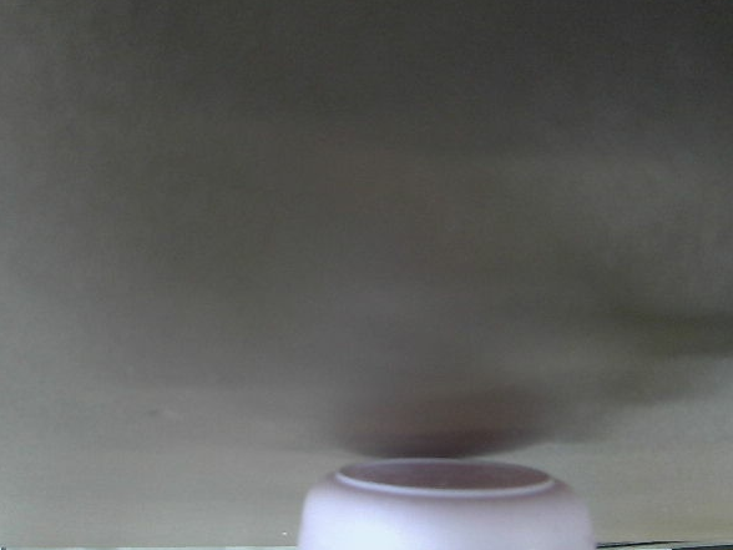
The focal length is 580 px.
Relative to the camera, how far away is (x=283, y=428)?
0.11 meters

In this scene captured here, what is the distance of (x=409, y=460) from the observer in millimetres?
120

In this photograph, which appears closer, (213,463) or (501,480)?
(501,480)

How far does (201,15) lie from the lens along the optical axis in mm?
28

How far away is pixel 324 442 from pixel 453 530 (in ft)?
0.12

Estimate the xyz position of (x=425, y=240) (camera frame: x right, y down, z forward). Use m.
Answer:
(0.005, -0.003, 0.046)

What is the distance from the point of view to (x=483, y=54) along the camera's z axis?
0.098ft

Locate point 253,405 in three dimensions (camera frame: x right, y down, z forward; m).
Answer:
(-0.018, 0.021, 0.091)

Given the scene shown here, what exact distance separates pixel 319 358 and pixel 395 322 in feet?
0.05

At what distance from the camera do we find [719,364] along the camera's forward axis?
0.247ft

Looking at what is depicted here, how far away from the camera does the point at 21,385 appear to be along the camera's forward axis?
0.08 metres

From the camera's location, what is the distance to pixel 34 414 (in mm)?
95

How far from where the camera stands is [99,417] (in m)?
0.10

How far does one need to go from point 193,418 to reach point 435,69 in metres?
0.08

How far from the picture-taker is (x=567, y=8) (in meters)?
0.03

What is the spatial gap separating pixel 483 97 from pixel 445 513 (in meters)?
0.08

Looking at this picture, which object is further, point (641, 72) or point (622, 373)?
point (622, 373)

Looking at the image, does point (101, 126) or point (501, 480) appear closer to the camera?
point (101, 126)

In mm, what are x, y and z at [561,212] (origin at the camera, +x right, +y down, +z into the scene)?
(14, -5, 42)

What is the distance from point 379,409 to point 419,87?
7.1 centimetres

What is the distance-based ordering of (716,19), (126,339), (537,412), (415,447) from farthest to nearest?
(415,447) → (537,412) → (126,339) → (716,19)

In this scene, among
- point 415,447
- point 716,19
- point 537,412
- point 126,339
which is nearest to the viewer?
point 716,19
